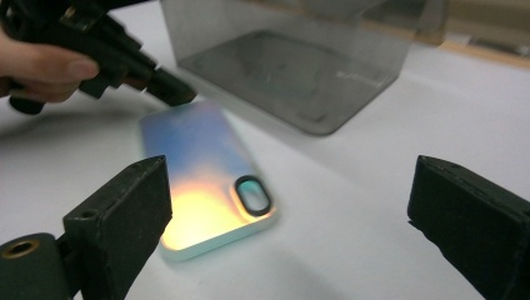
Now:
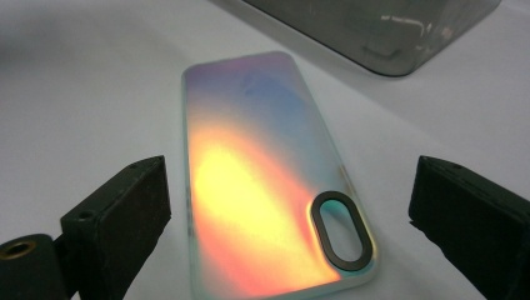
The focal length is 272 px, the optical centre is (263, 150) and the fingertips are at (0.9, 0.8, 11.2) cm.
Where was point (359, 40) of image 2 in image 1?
[295, 108]
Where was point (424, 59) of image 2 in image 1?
[344, 119]
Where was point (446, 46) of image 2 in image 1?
[361, 110]
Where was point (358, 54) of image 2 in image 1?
[295, 118]
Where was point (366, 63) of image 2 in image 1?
[301, 125]
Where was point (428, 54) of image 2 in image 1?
[347, 115]
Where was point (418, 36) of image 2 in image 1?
[338, 103]
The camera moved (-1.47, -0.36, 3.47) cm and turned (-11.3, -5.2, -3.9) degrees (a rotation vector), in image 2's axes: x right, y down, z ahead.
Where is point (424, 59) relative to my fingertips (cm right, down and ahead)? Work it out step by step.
Same point in image 1: (344, 119)
Lens distortion: small
Corrected for the turn = (344, 119) rotated by (11.3, 5.2, 3.9) degrees = (380, 68)
Shift in x = 380 - 424 = -44 px
Pixels from centre = 380 - 263 = 117 px
Depth = (focal length × move right - pixels from centre × move ahead) / shift = (272 × (-1.47) - 117 × 3.47) / (-44) = (-399.84 - 405.99) / (-44) = -805.83 / (-44) = 18.3 cm
Right of the camera = (x - centre x) × depth / focal length = (424 - 263) × 18.3 / 272 = 10.8 cm
Down from the camera = (y - centre y) × depth / focal length = (59 - 150) × 18.3 / 272 = -6.1 cm
Offset = (right, down, depth) - fingertips = (10.8, -6.1, 18.3) - (0.9, 0.8, 11.2) = (9.9, -6.9, 7.1) cm
If I closed now, would that point be between the fingertips? no
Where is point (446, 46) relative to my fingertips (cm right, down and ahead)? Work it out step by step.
Same point in image 1: (361, 110)
Lens distortion: small
Corrected for the turn = (361, 110) rotated by (11.3, 5.2, 3.9) degrees = (400, 58)
Shift in x = 400 - 446 = -46 px
Pixels from centre = 400 - 263 = 137 px
Depth = (focal length × move right - pixels from centre × move ahead) / shift = (272 × (-1.47) - 137 × 3.47) / (-46) = (-399.84 - 475.39) / (-46) = -875.23 / (-46) = 19.0 cm
Right of the camera = (x - centre x) × depth / focal length = (446 - 263) × 19.0 / 272 = 12.8 cm
Down from the camera = (y - centre y) × depth / focal length = (46 - 150) × 19.0 / 272 = -7.3 cm
Offset = (right, down, depth) - fingertips = (12.8, -7.3, 19.0) - (0.9, 0.8, 11.2) = (11.9, -8.1, 7.8) cm
If I closed now, would that point be between the fingertips? no
